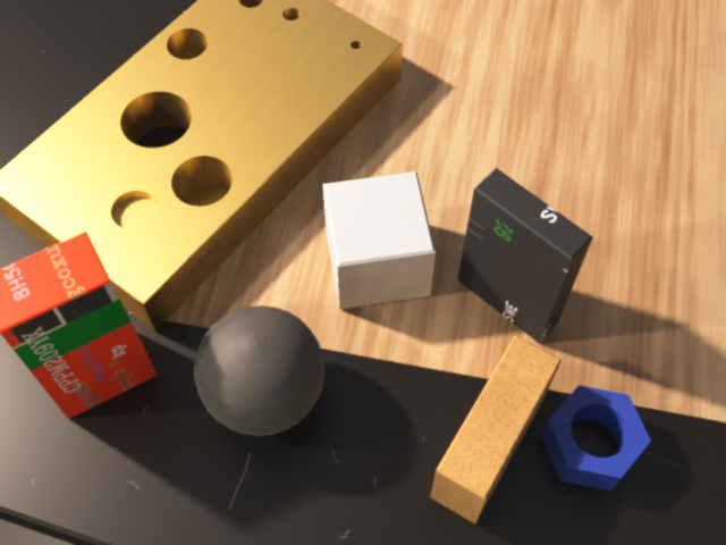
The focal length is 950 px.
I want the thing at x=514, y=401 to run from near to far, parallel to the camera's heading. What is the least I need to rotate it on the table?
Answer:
about 31 deg
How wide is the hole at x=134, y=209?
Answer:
about 0.022 m
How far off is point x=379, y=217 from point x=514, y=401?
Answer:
about 0.104 m
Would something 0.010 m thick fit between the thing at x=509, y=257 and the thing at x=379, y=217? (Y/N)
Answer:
Y
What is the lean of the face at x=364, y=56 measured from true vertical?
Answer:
about 90 deg
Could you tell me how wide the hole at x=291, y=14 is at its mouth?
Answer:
about 0.009 m
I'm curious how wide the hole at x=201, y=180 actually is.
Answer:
about 0.030 m
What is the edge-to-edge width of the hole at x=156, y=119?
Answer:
about 0.036 m
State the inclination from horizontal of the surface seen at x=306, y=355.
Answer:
about 51 deg
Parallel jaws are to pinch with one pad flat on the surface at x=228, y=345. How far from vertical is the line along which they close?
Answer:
about 23 deg
